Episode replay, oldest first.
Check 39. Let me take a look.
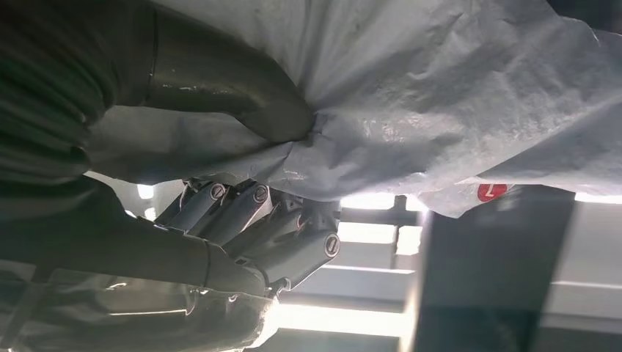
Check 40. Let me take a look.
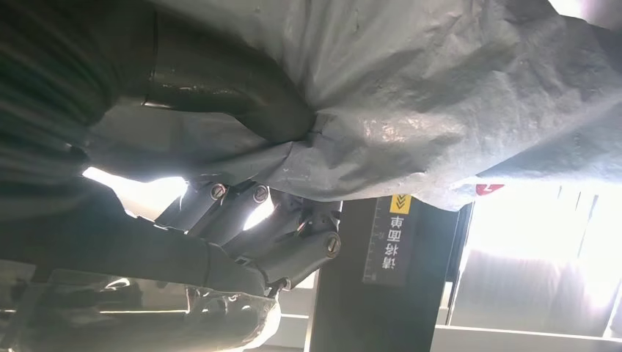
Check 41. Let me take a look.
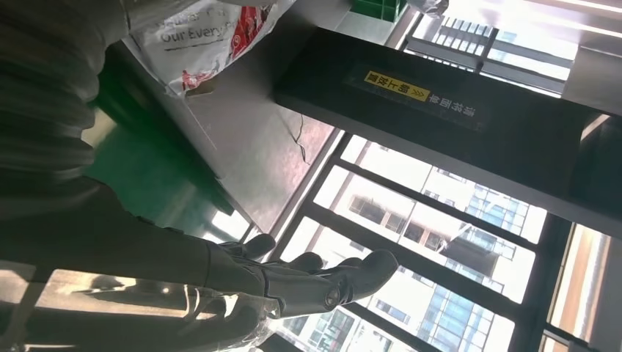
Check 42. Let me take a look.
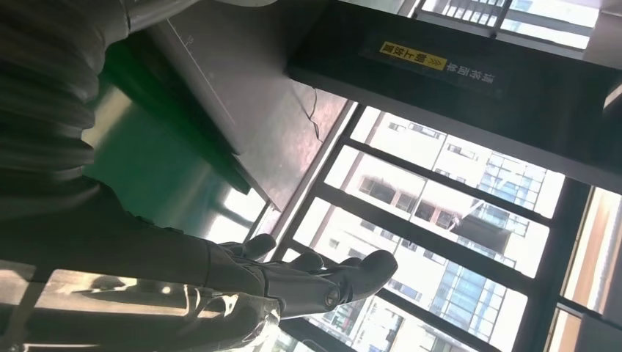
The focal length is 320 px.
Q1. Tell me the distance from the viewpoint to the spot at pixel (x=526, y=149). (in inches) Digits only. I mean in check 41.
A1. 13.0

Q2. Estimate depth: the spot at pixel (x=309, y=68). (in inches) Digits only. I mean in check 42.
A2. 15.6

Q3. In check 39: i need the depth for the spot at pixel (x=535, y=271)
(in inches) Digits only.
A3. 12.1

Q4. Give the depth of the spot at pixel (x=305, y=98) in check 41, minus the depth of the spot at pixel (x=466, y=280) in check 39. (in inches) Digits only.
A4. 3.0

